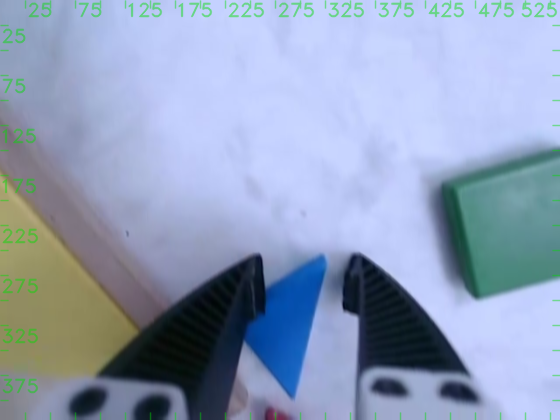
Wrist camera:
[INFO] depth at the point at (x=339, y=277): 13.7 cm.
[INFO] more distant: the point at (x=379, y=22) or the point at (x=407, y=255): The point at (x=407, y=255).
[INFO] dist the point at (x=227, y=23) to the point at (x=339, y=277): 8.8 cm.
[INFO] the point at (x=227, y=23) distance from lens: 11.5 cm.
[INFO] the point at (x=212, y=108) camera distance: 12.2 cm.
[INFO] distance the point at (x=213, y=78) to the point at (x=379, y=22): 5.1 cm.
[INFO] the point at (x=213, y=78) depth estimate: 12.0 cm.
